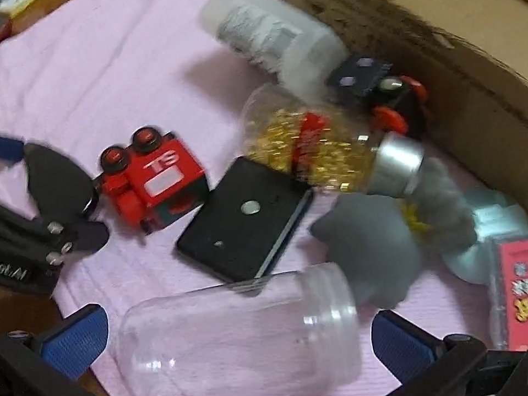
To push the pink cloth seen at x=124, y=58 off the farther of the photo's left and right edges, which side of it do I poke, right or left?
left
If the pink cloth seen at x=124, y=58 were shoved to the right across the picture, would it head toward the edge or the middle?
the middle
